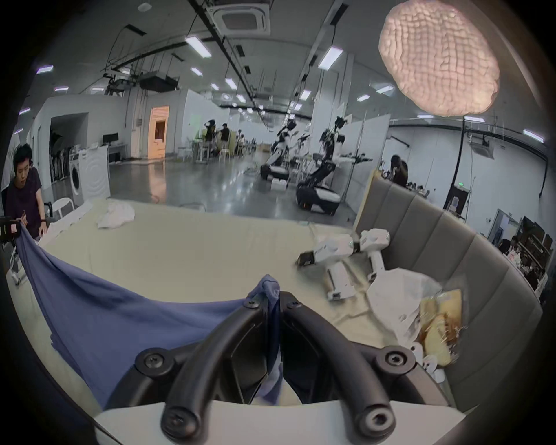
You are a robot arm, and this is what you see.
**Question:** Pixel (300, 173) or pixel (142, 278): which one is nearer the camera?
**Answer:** pixel (142, 278)

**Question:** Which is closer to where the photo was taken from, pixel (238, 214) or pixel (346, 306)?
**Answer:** pixel (346, 306)

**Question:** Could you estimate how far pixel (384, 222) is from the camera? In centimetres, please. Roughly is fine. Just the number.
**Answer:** 68

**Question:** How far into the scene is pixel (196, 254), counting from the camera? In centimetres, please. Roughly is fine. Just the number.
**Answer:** 55

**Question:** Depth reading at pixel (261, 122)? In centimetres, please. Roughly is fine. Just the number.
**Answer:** 607

